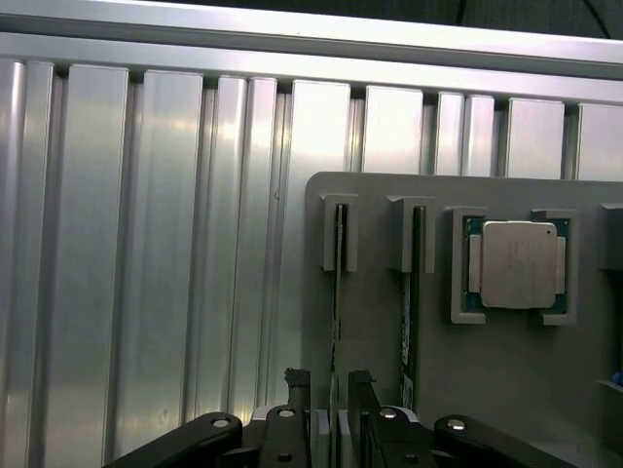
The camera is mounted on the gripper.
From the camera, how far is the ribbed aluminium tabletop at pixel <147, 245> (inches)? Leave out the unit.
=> 8.0
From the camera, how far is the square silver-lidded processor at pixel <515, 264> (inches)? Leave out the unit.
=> 7.4
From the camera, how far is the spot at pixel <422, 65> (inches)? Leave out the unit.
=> 8.2
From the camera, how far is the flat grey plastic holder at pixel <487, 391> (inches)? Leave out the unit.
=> 7.9
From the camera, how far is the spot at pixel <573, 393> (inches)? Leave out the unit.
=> 8.0
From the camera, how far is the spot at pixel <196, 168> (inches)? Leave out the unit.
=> 8.0
